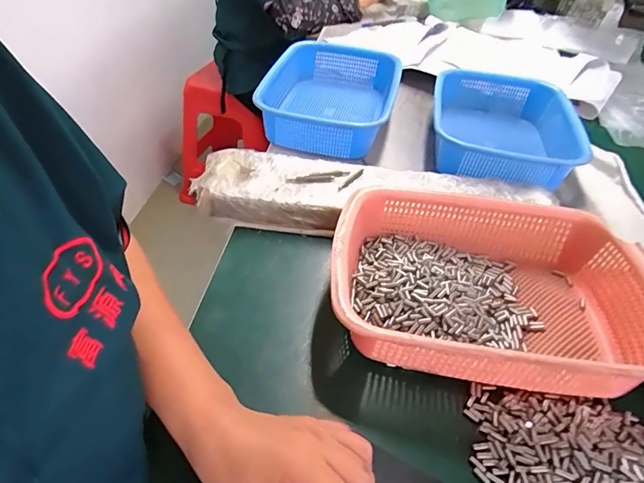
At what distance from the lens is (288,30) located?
3.694 ft

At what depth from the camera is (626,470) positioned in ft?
1.140

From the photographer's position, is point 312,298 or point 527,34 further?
point 527,34

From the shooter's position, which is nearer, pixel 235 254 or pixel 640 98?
pixel 235 254

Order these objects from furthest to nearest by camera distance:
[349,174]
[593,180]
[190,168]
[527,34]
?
[190,168], [527,34], [593,180], [349,174]

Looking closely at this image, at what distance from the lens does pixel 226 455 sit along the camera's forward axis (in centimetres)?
28.7

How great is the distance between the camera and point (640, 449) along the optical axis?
0.367 m

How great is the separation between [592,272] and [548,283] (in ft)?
0.140

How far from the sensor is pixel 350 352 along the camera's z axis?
1.404 feet

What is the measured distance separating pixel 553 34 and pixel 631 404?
3.467ft

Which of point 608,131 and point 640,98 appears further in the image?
point 640,98

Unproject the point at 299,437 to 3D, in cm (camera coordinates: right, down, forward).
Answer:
(-1.6, 13.2, 29.4)

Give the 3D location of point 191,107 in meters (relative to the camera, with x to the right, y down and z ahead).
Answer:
(-0.452, -0.464, 1.474)

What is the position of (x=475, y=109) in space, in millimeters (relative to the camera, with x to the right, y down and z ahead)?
(275, -238, 815)

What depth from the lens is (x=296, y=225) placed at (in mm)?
541

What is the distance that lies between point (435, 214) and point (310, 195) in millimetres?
149

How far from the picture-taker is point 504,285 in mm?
502

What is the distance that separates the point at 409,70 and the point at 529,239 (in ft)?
1.583

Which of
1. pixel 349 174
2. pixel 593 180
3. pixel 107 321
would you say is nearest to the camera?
pixel 107 321

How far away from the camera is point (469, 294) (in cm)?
46.0

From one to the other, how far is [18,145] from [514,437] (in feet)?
1.331

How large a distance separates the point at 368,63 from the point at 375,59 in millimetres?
14

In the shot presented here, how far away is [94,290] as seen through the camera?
233mm
